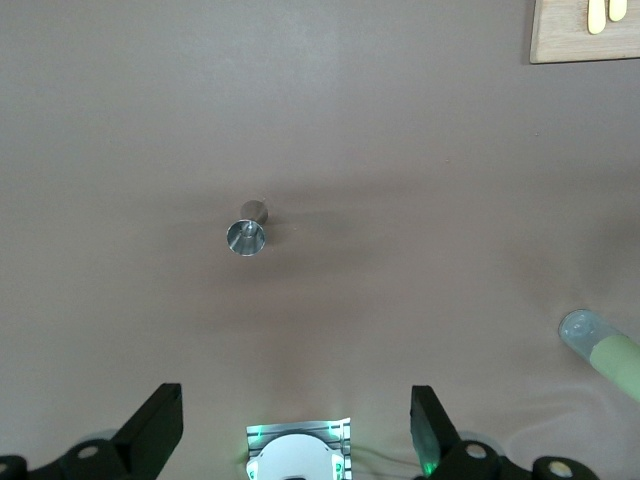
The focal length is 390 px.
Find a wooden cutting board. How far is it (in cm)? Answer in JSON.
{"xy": [563, 39], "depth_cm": 51.9}
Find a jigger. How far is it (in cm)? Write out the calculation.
Pixel: (245, 235)
Edge pixels: (230, 226), (263, 229)
Size in the image = √((263 - 230)² + (229 - 226)²) = 33 px
True size ≈ 4.1 cm
Distance from the camera = focal length × true size / size in the image = 390 × 4.1 / 33 = 48.5 cm
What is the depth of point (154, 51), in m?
0.50
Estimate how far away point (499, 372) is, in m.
0.73
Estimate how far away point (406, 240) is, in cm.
62.1
